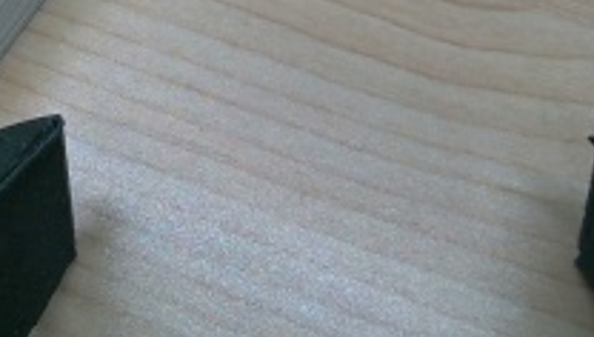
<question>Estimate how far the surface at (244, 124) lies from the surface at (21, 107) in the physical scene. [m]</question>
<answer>0.042</answer>
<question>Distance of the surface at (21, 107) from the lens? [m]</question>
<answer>0.113</answer>
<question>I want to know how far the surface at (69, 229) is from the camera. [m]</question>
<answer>0.099</answer>
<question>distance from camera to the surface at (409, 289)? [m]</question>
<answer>0.103</answer>
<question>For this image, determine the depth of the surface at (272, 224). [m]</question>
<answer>0.106</answer>
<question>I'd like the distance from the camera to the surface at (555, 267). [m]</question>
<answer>0.106</answer>
